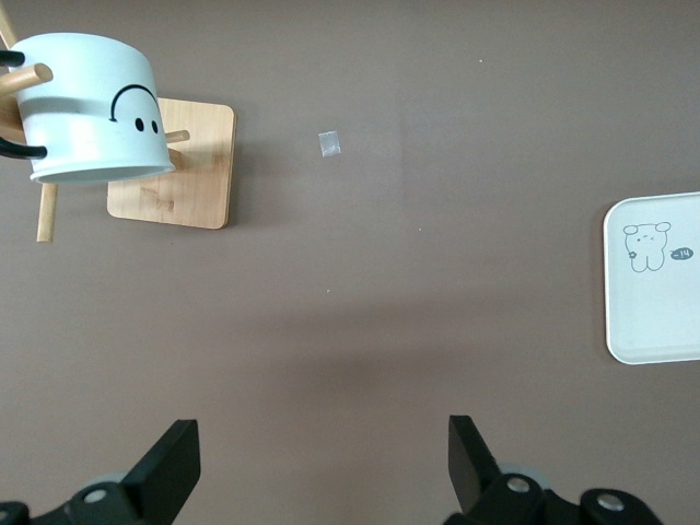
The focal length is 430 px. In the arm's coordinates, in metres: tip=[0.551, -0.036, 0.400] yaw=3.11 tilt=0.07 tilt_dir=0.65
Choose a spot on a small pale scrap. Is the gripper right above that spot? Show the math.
Small pale scrap: pixel (329, 142)
Going straight down, the gripper lands at: (362, 273)
Gap right in the image ≈ -0.039 m
Gap up in the image ≈ 0.171 m
Image right, in the arm's axes = (cos(yaw), sin(yaw)) = (cos(3.11), sin(3.11)) = (-1.000, 0.032)
Image up, in the arm's axes = (-sin(yaw), cos(yaw)) = (-0.032, -1.000)
Move = gap right * image right + gap up * image up = -0.039 * (-1.000, 0.032) + 0.171 * (-0.032, -1.000) = (0.034, -0.172) m
Target = tip + move = (0.551, -0.036) + (0.034, -0.172) = (0.585, -0.208) m
Distance to move = sqrt(0.034^2 + (-0.172)^2) = 0.175 m
Lined up (within 0.02 m)? 0.175 >= 0.02, so no
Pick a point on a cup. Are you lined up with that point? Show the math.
Cup: pixel (91, 120)
Going straight down, the gripper lands at: (362, 273)
Gap right in the image ≈ -0.165 m
Gap up in the image ≈ 0.145 m
Image right, in the arm's axes = (cos(yaw), sin(yaw)) = (cos(3.11), sin(3.11)) = (-1.000, 0.032)
Image up, in the arm's axes = (-sin(yaw), cos(yaw)) = (-0.032, -1.000)
Move = gap right * image right + gap up * image up = -0.165 * (-1.000, 0.032) + 0.145 * (-0.032, -1.000) = (0.160, -0.150) m
Target = tip + move = (0.551, -0.036) + (0.160, -0.150) = (0.711, -0.186) m
Distance to move = sqrt(0.160^2 + (-0.150)^2) = 0.219 m
Lined up (within 0.02 m)? 0.219 >= 0.02, so no
